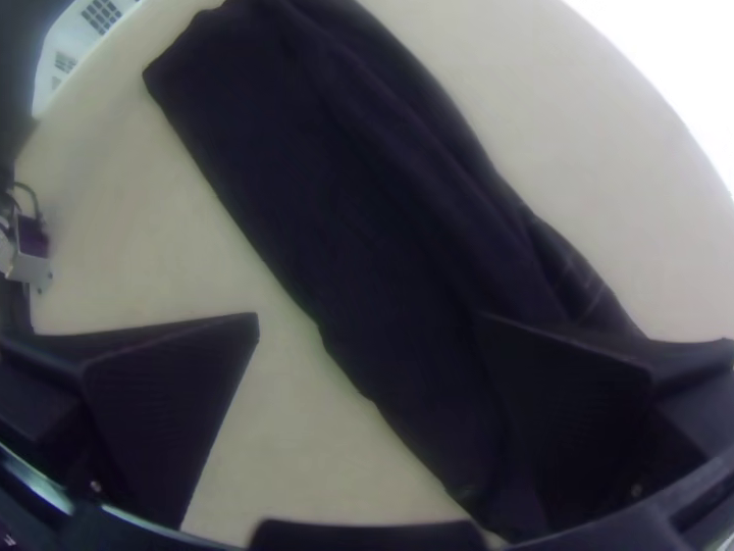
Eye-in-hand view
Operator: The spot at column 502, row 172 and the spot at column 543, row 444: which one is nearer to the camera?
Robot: spot at column 543, row 444
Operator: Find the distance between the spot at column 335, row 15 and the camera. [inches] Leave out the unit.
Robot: 9.8
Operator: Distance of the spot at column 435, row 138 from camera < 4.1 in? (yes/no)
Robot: no
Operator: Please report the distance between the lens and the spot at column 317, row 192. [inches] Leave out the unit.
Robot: 9.8
